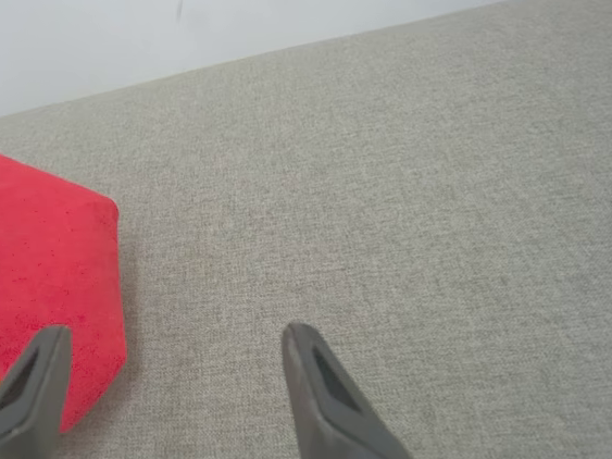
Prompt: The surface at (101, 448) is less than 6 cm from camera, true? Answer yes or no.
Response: no

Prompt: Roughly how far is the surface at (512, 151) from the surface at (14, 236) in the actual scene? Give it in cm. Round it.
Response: 20

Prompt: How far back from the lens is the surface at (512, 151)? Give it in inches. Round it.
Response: 10

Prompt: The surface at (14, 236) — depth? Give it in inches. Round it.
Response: 6

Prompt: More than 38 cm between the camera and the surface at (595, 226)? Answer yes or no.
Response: no

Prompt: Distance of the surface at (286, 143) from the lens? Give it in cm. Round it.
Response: 27

